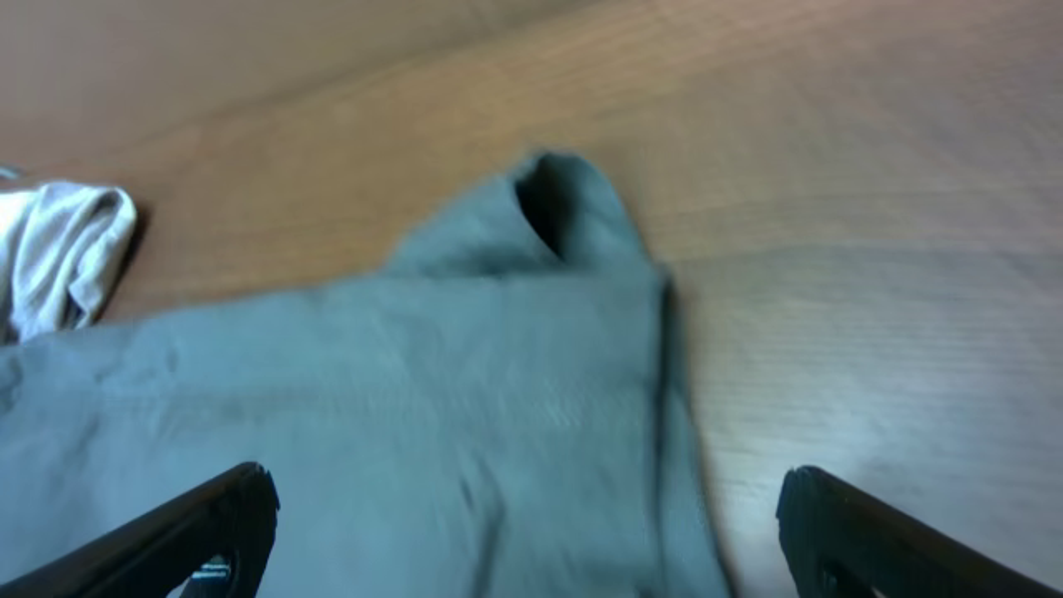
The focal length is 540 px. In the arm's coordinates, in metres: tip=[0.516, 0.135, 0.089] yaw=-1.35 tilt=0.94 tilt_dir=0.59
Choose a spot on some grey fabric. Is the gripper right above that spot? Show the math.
Grey fabric: pixel (449, 389)
Going straight down, the gripper lands at: (656, 516)
Offset right in the image ≈ -0.082 m
Offset up in the image ≈ 0.050 m
Image right, in the arm's axes = (cos(yaw), sin(yaw)) = (cos(-1.35), sin(-1.35)) = (0.219, -0.976)
Image up, in the arm's axes = (-sin(yaw), cos(yaw)) = (0.976, 0.219)
Move = offset right * image right + offset up * image up = -0.082 * (0.219, -0.976) + 0.050 * (0.976, 0.219) = (0.031, 0.091) m
Goal = tip + move = (0.516, 0.135) + (0.031, 0.091) = (0.547, 0.226) m
Length of the move = sqrt(0.031^2 + 0.091^2) = 0.096 m
Lined up (within 0.02 m)? 0.096 >= 0.02, so no
